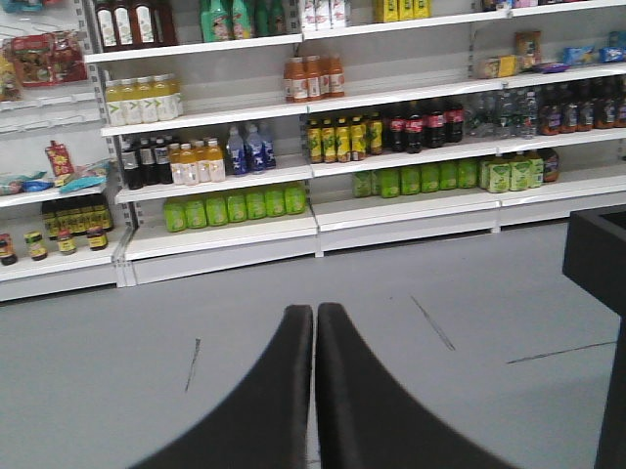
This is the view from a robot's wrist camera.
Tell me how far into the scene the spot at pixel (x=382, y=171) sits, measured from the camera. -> 98.4in.
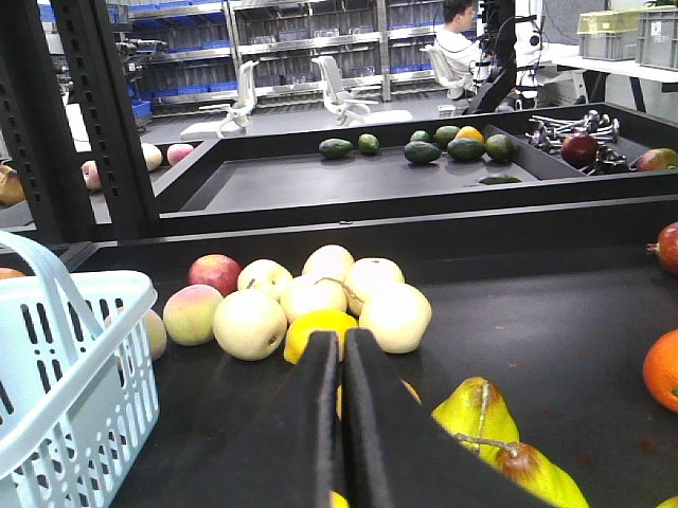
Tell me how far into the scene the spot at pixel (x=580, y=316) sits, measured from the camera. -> 25.4in.
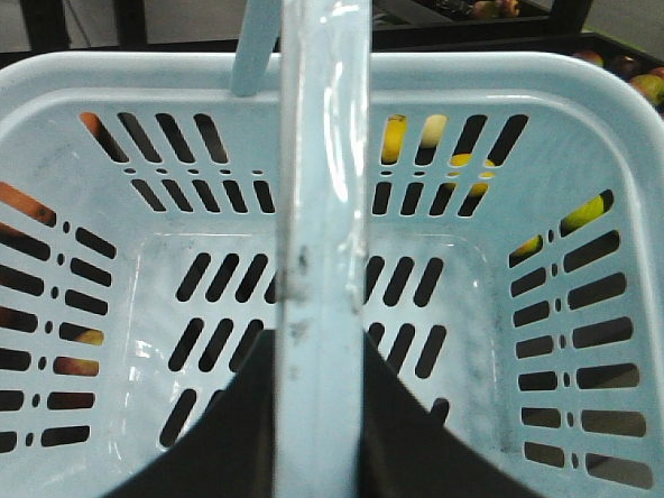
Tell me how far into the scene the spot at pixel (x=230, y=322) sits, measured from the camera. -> 13.0in.
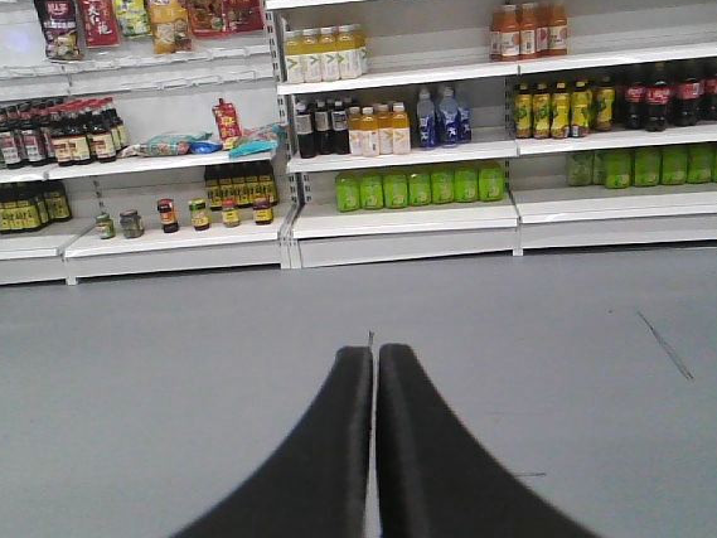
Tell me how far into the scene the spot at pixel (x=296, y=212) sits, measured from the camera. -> 106.7in.
